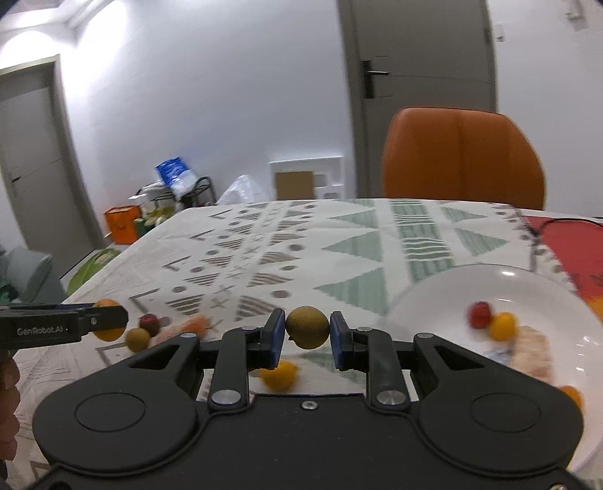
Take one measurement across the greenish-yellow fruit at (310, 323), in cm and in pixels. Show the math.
Actual size ~ 1.9 cm
Opposite edges: (294, 340), (322, 312)
Apparent size = sqrt((322 - 294)**2 + (340 - 312)**2) = 40 px
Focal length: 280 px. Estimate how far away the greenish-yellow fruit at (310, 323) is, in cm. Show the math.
Distance = focal length * actual size / apparent size = 280 * 1.9 / 40 = 13.3 cm
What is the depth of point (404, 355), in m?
0.085
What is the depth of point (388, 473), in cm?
3.5
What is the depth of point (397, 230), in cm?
37.5
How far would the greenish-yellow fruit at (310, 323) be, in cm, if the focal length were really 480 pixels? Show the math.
Distance = focal length * actual size / apparent size = 480 * 1.9 / 40 = 22.8 cm
